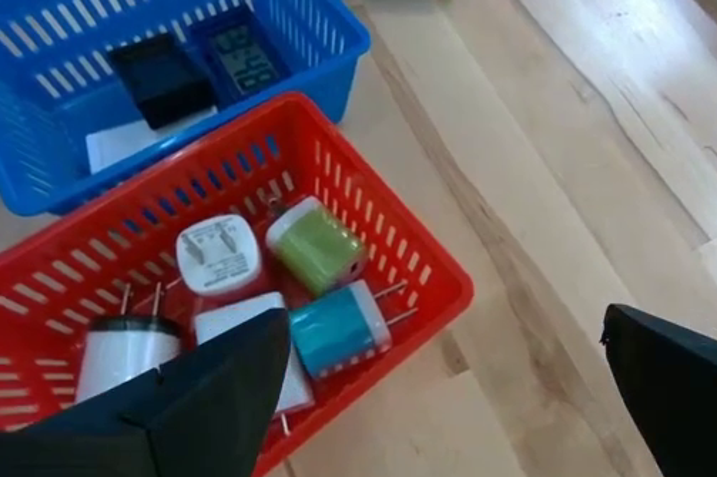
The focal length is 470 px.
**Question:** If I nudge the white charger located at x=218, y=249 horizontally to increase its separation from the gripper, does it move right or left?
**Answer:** Left.

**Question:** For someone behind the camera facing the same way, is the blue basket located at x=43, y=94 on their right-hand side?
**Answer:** No.

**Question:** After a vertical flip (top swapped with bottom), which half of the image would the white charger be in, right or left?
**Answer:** Left.

